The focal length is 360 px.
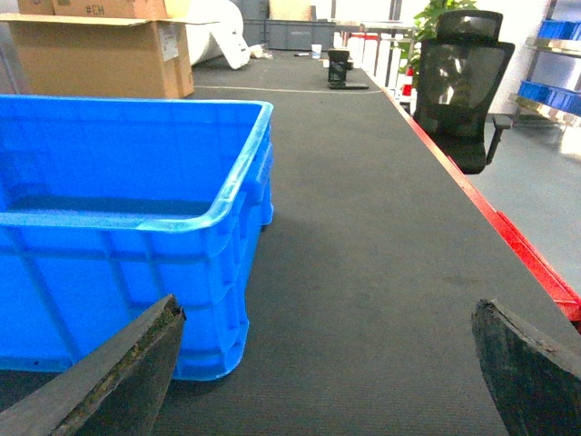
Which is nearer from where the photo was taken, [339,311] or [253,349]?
[253,349]

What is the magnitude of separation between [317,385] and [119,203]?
16.57 inches

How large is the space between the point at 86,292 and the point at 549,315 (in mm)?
463

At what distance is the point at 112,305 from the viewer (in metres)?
0.275

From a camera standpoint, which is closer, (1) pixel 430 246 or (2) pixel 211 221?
(2) pixel 211 221

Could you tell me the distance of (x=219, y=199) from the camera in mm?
259

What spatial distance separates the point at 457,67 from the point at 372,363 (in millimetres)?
2232

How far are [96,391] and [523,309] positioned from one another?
0.461 metres

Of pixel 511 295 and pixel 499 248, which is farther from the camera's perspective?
pixel 499 248

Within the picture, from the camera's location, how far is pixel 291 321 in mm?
388

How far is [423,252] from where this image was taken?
0.506 metres

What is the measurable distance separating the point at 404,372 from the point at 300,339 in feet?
0.340

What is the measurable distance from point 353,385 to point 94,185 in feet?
1.597

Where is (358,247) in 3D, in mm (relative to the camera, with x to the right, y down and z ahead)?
(86, 32, 512)

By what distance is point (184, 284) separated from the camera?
0.263 meters

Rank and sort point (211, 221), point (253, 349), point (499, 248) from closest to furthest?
point (211, 221) < point (253, 349) < point (499, 248)

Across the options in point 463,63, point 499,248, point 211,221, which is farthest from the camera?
point 463,63

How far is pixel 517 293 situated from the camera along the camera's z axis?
43.5 cm

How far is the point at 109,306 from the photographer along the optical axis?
276 mm

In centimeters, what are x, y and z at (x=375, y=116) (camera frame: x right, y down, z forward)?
(24.7, -34.2, 114.1)

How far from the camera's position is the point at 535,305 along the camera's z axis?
16.48 inches

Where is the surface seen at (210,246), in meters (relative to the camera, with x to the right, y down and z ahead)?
(-0.059, 0.015, 0.248)

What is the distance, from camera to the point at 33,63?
110.5 centimetres
